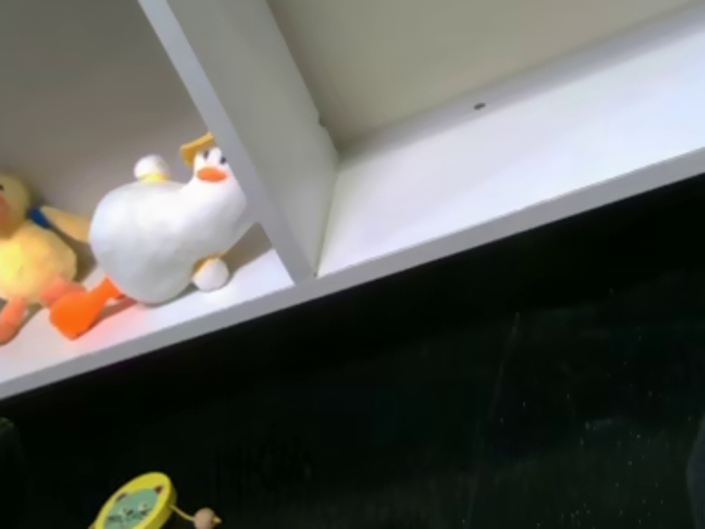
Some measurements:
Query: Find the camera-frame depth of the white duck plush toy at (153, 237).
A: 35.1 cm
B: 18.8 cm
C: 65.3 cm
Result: A
